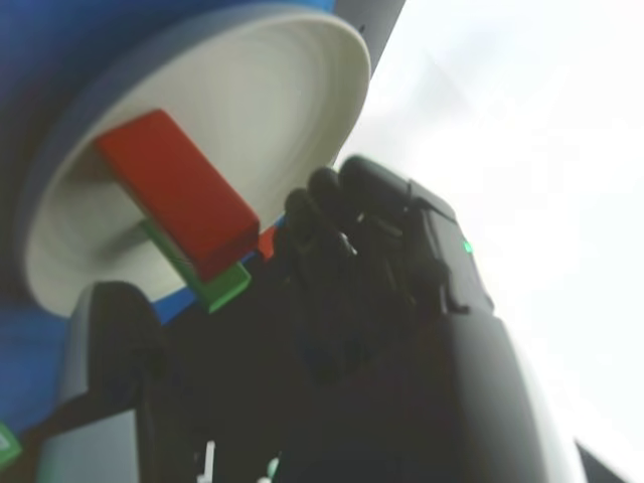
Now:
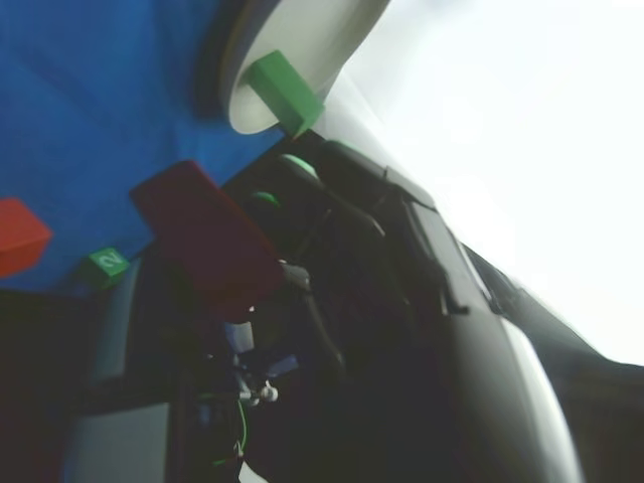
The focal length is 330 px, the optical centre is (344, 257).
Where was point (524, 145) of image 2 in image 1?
[578, 283]
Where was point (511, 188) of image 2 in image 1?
[562, 330]
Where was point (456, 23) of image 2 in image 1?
[473, 138]
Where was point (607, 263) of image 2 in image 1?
out of view
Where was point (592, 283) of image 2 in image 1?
out of view
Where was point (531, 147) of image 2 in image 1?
[588, 287]
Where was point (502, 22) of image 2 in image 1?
[538, 139]
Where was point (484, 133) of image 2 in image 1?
[519, 263]
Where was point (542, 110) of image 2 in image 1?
[603, 246]
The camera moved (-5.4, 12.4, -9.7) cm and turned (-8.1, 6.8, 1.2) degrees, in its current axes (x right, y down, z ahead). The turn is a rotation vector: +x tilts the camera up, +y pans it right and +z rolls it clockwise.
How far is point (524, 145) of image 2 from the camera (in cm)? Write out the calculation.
In image 1: (578, 283)
Lens distortion: small
Without the rotation = (578, 283) rotated by (8.1, -6.8, -1.2) degrees = (523, 232)
Parallax in y = 232 − 145 = 87 px
Pixels from centre = 232 − 257 = -25 px
Depth = (focal length × move down − pixels from centre × move ahead) ÷ parallax = (330 × 12.4 − (-25) × (-9.7)) ÷ 87 = (4092 − 242.5) ÷ 87 = 3849.5 ÷ 87 = 44.2 cm
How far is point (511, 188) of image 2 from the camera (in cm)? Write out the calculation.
In image 1: (562, 330)
Lens distortion: small
Without the rotation = (562, 330) rotated by (8.1, -6.8, -1.2) degrees = (507, 275)
Parallax in y = 275 − 188 = 87 px
Pixels from centre = 275 − 257 = 18 px
Depth = (focal length × move down − pixels from centre × move ahead) ÷ parallax = (330 × 12.4 − 18 × (-9.7)) ÷ 87 = (4092 − (-174.6)) ÷ 87 = 4266.6 ÷ 87 = 49.0 cm
